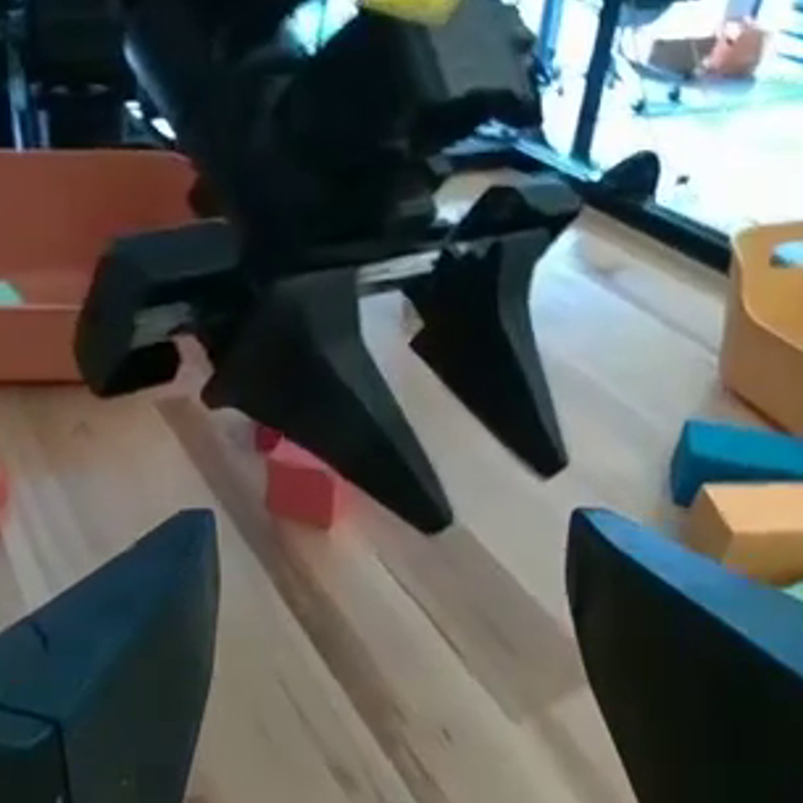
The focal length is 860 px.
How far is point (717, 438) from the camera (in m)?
0.38
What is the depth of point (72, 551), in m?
0.34
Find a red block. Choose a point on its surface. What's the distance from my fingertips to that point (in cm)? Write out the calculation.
Where the fingertips would meet: pixel (404, 542), depth ≈ 10.9 cm
Red block: pixel (301, 485), depth ≈ 35.2 cm
Ahead = object depth − fingertip depth = 35.2 − 10.9 = 24.3 cm
Right of the fingertips ≈ -1.9 cm
Down from the fingertips ≈ 1.8 cm
Distance = √(ahead² + right² + down²) = √(24.3² + (-1.9)² + 1.8²) = 24.4 cm
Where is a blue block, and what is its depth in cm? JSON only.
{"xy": [722, 451], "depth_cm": 36.9}
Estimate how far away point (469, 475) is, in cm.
39.5
